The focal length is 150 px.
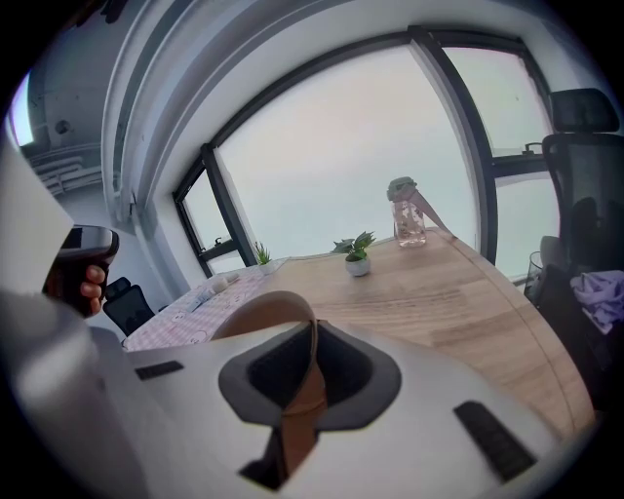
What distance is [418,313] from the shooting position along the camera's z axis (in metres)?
0.178

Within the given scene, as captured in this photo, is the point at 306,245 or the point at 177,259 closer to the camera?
the point at 306,245

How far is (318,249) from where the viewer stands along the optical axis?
3.315ft

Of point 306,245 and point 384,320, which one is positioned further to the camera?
point 306,245

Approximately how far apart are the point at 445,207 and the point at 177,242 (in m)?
2.453

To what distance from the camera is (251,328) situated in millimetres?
139

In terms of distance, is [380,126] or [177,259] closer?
[380,126]

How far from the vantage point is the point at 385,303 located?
0.740 ft

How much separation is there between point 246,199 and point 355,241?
105.7cm

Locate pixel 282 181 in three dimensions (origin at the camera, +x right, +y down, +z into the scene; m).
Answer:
(-0.212, -0.446, 0.921)

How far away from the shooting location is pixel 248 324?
141 millimetres

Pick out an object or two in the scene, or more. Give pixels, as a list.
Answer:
- tan round bowl [255, 312]
- light wooden table [458, 292]

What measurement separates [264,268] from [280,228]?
54.9 cm

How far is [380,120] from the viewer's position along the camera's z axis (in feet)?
1.907

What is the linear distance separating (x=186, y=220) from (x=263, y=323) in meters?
2.056

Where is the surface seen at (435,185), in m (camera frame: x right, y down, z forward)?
(0.630, -0.327, 0.602)

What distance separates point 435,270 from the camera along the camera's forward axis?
0.241 m

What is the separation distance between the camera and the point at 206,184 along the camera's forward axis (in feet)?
3.802
